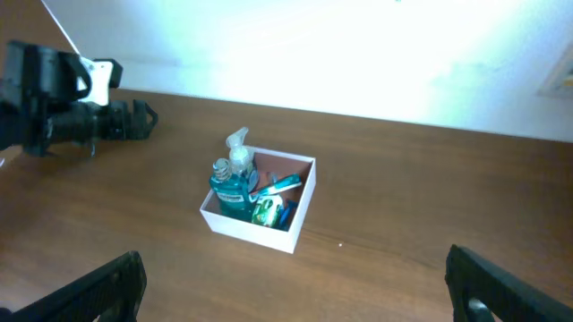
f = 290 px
Q1. Along the viewing direction, how far away is the spot at column 552, row 116? Measure in cm. Number only.
A1. 69.3

Q2. The spot at column 252, row 133 is it farther from camera than the spot at column 452, row 154? Answer yes or no.
A2. Yes

Q3. Check whether the distance from the camera to the spot at column 409, row 139 is below 200 centimeters. Answer yes or no.
A3. Yes

Q4. Which sits in front relative to the camera, the spot at column 365, row 118 or the spot at column 241, row 281?
A4. spot at column 241, row 281

Q5. What is the distance between the camera and the spot at column 570, row 203? Measure in cm. Number only.
A5. 61.7

Q6. Give me the direct distance from the spot at column 552, row 116 to the spot at column 452, row 154. Measure in cm. Number only.
A6. 23.9

